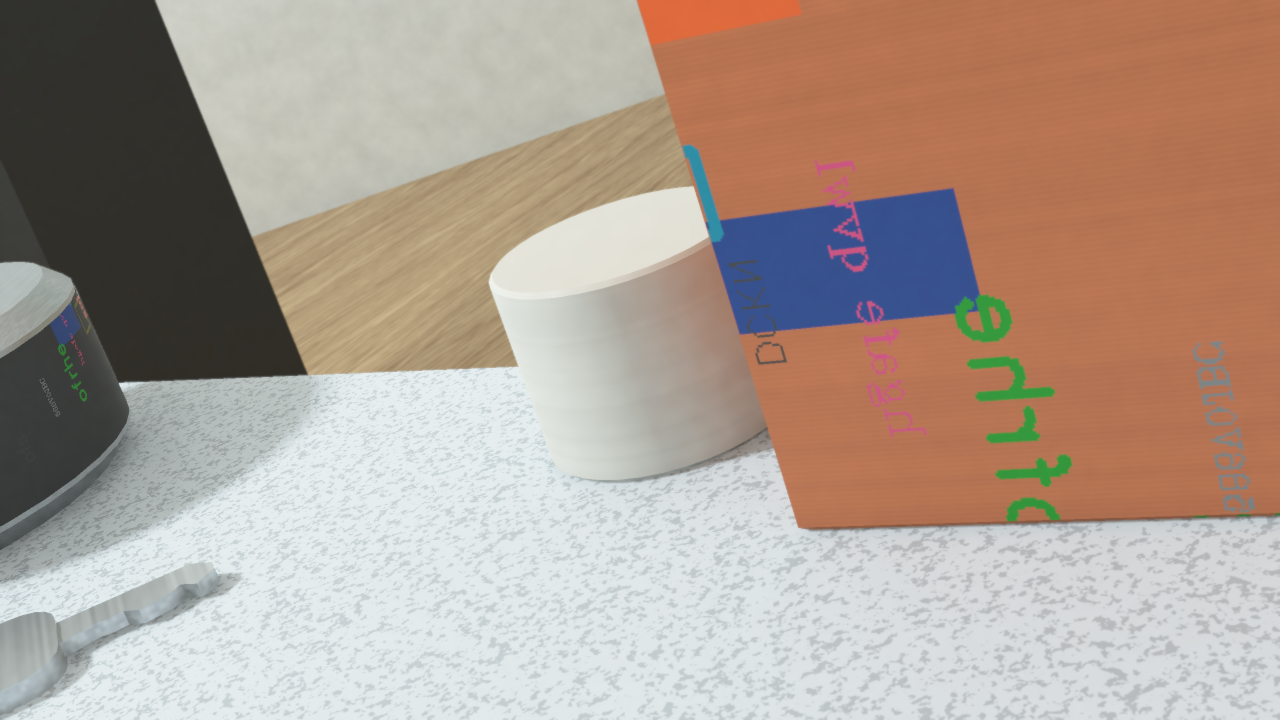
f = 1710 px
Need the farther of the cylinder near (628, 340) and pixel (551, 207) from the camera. pixel (551, 207)
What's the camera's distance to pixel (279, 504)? about 272 mm
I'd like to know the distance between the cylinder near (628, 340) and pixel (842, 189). about 52 mm
